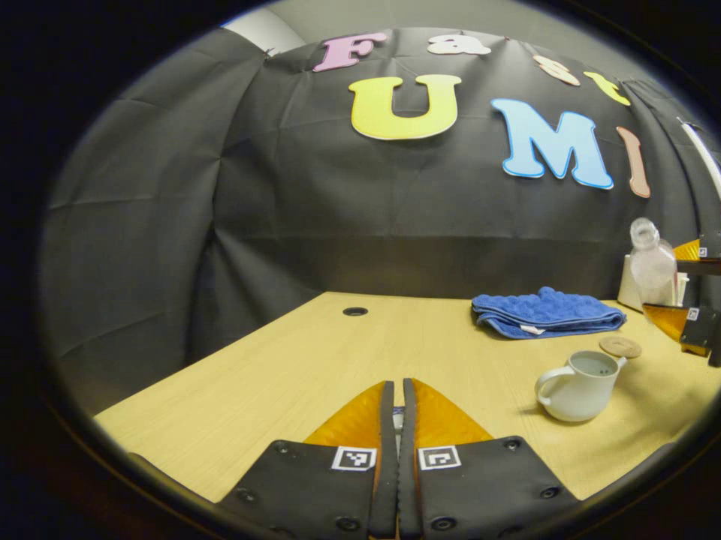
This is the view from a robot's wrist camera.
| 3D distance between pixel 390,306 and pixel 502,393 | 38.6 centimeters |
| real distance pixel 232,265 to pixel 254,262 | 8.8 centimeters |
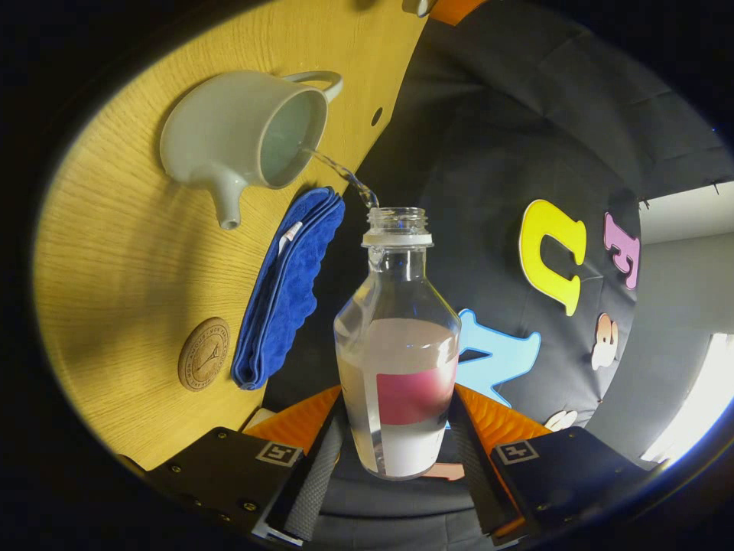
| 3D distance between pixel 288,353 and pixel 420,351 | 39.5 centimeters |
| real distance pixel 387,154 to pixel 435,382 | 52.7 centimeters |
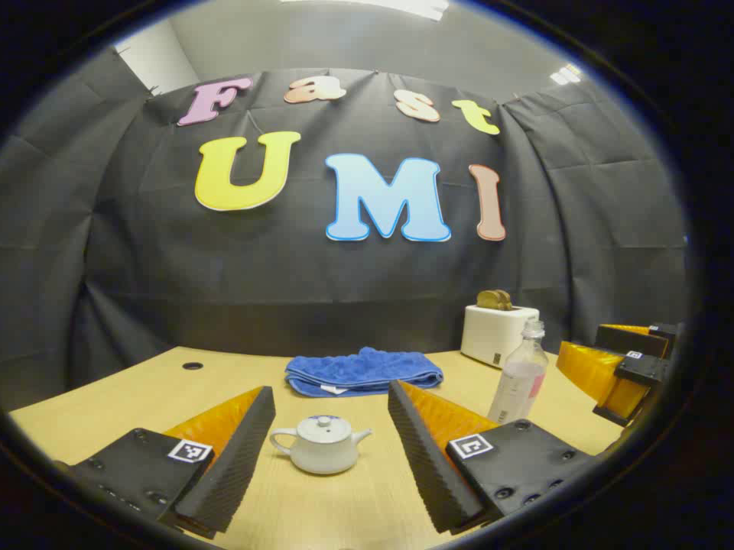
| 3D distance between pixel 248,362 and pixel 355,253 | 46.0 centimeters |
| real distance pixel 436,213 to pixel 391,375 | 54.8 centimeters |
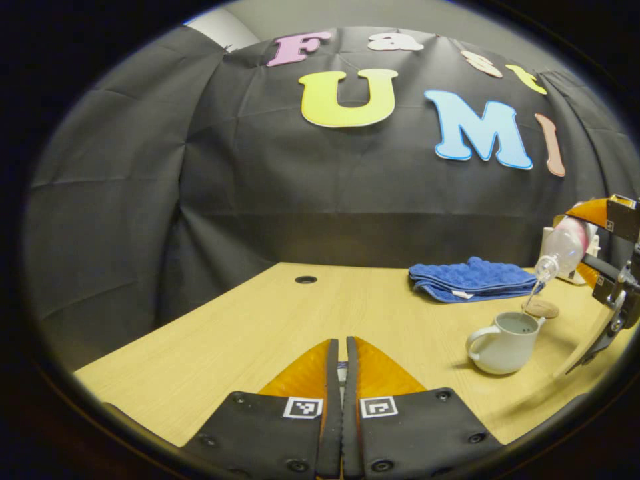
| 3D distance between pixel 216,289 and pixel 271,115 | 74.7 centimeters |
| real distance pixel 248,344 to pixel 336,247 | 44.4 centimeters |
